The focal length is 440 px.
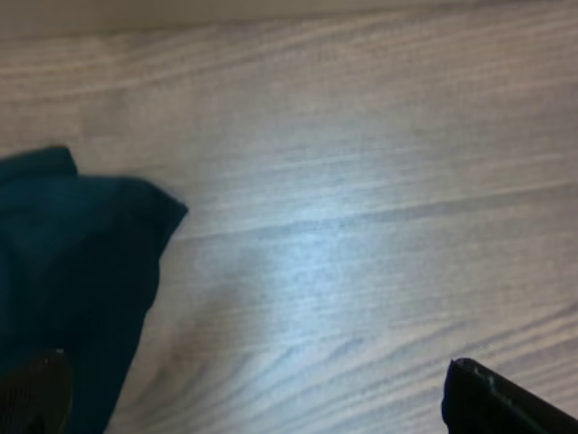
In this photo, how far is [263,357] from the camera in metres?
0.32

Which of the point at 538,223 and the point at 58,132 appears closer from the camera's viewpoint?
the point at 58,132

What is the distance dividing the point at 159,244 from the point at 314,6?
0.22 m

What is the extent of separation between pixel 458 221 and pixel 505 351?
0.10 metres

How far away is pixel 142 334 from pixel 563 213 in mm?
343

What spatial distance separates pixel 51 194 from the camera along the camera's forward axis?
297mm

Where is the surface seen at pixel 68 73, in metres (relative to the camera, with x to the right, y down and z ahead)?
(-0.168, -0.109, 0.321)

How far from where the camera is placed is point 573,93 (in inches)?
15.00

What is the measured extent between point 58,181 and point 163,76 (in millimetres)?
111

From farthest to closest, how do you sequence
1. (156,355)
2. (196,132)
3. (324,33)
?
(324,33), (196,132), (156,355)

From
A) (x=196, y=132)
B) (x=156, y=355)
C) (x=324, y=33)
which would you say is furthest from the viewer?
(x=324, y=33)

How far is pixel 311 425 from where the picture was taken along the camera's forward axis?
317 mm

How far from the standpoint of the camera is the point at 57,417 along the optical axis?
86 millimetres

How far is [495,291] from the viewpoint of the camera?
1.148 ft

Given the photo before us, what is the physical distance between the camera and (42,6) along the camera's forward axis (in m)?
0.28

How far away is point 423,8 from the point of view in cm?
37.0

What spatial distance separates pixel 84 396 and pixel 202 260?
4.79 inches

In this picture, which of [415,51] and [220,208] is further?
[415,51]

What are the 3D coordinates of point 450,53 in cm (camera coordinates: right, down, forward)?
(13.2, -13.5, 36.9)

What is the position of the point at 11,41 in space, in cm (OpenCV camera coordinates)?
(-21.0, -13.3, 31.6)

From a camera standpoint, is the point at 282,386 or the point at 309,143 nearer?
the point at 282,386

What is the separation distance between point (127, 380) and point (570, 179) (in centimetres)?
38.0

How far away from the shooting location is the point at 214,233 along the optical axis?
0.32m
